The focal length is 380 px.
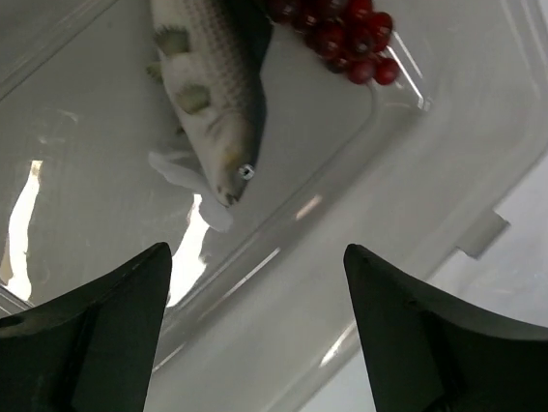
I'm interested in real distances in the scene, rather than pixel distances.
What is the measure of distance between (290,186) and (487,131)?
14.9 cm

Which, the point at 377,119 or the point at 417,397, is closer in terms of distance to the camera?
the point at 417,397

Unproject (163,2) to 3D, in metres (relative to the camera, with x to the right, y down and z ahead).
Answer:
(-0.062, -0.114, 0.208)

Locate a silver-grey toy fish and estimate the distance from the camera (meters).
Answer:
(211, 86), 0.213 meters

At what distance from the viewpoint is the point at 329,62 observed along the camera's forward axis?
0.265 m

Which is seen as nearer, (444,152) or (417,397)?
(417,397)

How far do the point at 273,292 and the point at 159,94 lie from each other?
174 millimetres

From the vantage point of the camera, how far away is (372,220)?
32.7 cm

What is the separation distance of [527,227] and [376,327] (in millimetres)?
371

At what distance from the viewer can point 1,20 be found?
204 millimetres

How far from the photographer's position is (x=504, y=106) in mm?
267

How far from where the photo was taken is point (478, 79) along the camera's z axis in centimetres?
27.9

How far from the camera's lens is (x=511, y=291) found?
41.5 cm

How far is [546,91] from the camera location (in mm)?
247

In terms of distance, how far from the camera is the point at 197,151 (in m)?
0.232

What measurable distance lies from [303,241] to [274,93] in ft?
0.388

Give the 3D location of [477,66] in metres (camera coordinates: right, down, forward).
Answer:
(0.148, -0.102, 0.275)
